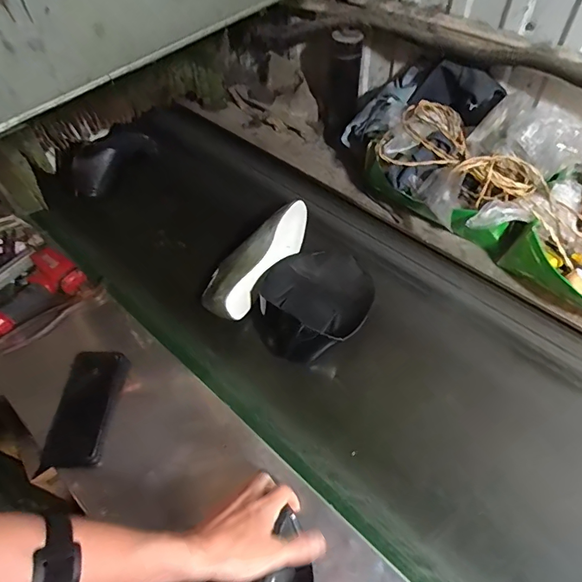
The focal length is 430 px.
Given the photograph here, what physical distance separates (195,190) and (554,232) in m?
0.805

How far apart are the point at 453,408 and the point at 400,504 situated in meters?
0.181

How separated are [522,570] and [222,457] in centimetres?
40.8

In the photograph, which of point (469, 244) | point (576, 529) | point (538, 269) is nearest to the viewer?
point (576, 529)

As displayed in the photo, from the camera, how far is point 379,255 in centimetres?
92.8

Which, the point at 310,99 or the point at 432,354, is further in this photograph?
the point at 310,99

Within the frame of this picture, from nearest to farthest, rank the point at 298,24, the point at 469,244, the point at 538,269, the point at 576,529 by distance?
the point at 576,529 < the point at 538,269 < the point at 469,244 < the point at 298,24

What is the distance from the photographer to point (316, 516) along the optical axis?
547mm

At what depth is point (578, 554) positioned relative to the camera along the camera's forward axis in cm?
55.3

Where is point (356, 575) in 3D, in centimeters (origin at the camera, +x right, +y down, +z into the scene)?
(7.7, 33.3, 50.6)

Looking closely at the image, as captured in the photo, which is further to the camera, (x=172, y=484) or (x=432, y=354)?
(x=432, y=354)

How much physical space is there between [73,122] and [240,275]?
0.799 meters

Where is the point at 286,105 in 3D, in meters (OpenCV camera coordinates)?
(-0.013, -0.525, 1.224)

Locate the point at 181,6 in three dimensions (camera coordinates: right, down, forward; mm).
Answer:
(-119, -308, 467)

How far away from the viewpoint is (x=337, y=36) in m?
0.962

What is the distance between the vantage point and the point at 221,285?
0.734 meters

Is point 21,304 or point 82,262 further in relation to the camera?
point 82,262

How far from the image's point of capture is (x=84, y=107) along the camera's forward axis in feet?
3.926

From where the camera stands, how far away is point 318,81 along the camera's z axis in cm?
112.4

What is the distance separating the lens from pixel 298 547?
1.497 feet

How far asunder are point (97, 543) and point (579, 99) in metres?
0.887

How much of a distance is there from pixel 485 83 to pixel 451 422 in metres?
0.580

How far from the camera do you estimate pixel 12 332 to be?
717 mm
